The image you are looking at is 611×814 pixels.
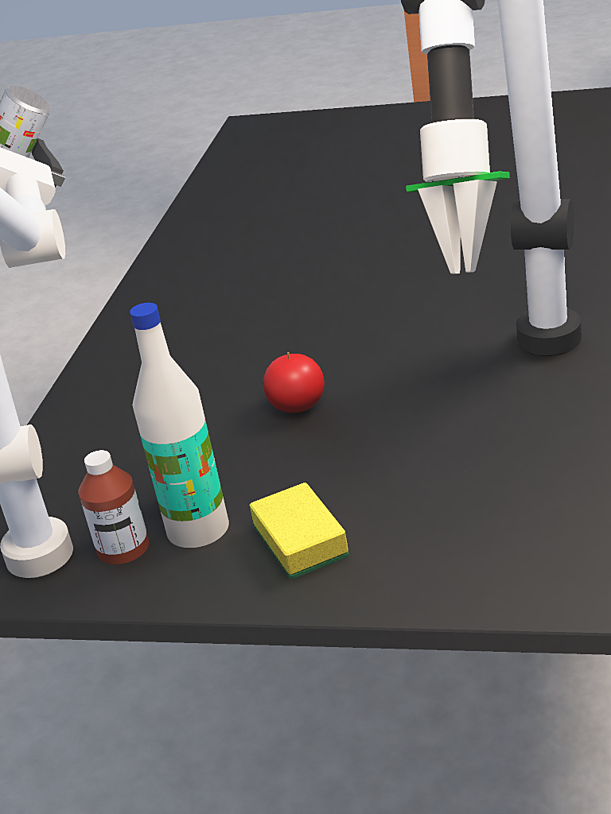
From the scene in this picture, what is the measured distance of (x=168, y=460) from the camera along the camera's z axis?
57.37 inches

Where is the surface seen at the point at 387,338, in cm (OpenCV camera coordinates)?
(11.9, -9.9, 186.9)

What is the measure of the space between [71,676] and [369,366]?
0.96m

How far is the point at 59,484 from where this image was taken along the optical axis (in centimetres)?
167.9

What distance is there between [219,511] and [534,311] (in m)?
0.53

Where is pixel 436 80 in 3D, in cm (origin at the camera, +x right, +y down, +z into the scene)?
(12.6, -31.3, 124.1)

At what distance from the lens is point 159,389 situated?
142.0 cm

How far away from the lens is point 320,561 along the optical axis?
4.765 feet

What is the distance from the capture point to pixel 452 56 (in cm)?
123.3

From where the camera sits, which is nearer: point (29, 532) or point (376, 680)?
point (29, 532)

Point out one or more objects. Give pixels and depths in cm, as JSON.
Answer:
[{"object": "can", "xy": [21, 119], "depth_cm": 176.0}, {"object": "bottle", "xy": [112, 510], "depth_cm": 147.9}]

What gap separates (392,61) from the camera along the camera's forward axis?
5.06 meters

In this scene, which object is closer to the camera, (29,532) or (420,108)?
(29,532)

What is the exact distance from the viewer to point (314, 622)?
4.537ft

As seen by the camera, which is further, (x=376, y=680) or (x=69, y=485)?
(x=376, y=680)

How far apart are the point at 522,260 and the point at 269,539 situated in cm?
75.3

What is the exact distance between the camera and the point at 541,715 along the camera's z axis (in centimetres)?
213.8

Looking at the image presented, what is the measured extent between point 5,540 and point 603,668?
3.711 feet
